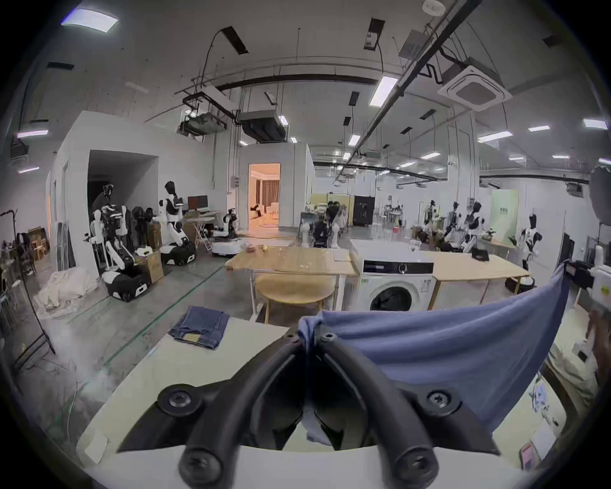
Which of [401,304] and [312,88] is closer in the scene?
[401,304]

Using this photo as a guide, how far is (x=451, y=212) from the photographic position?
4.146m

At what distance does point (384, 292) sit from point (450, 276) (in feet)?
1.914

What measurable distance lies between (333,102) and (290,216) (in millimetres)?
4982

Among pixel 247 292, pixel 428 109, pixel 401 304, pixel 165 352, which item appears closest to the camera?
pixel 165 352

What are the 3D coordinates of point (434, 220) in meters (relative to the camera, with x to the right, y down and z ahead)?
(4.592, -0.870, 5.408)

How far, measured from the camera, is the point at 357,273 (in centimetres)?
122.2

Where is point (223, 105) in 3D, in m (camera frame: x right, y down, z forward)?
(-1.881, -3.179, 3.060)

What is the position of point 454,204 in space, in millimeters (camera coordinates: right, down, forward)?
(4245, -1166, 3956)

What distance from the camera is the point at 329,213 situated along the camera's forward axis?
5.788m

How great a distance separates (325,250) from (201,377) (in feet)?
4.710

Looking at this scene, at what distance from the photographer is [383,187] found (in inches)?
294.11

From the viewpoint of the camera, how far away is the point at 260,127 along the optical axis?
4.235 metres

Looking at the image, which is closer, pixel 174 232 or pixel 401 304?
pixel 401 304

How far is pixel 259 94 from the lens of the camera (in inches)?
195.94

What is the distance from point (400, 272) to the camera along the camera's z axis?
45.04 inches

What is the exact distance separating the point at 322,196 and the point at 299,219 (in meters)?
1.773

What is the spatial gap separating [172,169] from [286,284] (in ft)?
14.607

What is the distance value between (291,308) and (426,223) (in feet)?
19.686

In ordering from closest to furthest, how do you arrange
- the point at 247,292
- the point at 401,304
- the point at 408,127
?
the point at 401,304
the point at 247,292
the point at 408,127

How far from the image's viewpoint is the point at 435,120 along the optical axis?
5149mm

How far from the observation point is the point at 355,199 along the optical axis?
7.460m

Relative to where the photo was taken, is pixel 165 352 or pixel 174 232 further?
pixel 174 232
